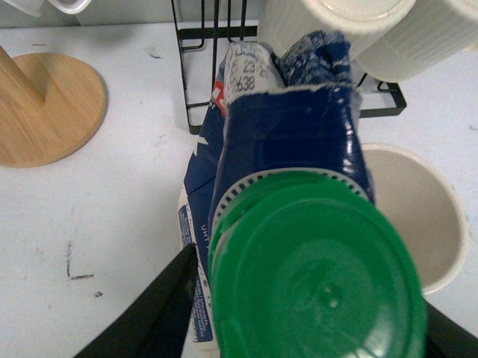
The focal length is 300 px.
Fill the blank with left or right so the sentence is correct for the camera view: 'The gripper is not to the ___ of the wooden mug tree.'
Left
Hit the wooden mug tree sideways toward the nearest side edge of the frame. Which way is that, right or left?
Left
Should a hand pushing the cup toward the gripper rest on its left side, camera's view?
No
